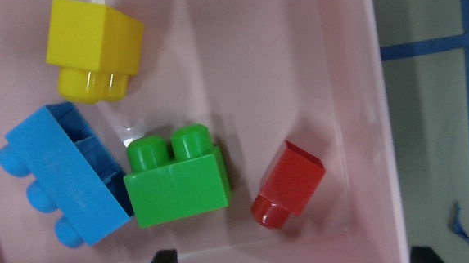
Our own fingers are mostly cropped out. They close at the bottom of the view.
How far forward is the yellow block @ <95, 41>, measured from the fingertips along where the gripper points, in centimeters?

7.3 centimeters from the fingertips.

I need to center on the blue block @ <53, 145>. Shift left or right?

From what I can see, left.

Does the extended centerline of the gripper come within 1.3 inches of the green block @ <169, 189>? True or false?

False

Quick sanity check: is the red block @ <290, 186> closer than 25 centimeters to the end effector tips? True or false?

True

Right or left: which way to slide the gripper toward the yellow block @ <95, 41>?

Going by the photo, left.

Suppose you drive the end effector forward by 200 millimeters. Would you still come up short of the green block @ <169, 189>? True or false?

False

